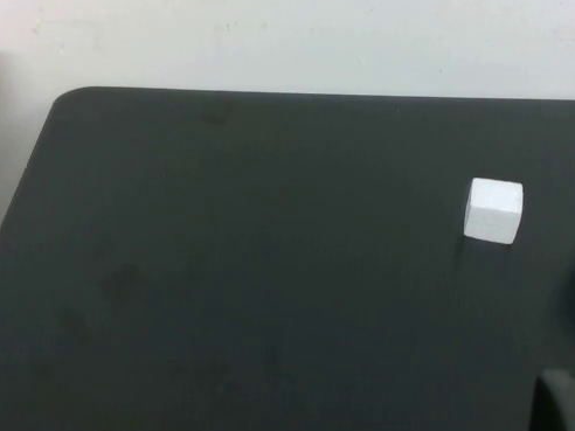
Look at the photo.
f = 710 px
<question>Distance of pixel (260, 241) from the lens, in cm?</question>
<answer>47.5 cm.</answer>
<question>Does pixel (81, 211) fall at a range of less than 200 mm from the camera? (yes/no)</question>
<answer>No.</answer>
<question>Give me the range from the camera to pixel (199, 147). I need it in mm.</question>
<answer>564 mm.</answer>
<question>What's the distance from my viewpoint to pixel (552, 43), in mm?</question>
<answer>625 mm.</answer>
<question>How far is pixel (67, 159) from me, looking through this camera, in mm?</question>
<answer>544 mm.</answer>
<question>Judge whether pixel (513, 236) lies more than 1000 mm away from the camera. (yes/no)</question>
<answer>No.</answer>
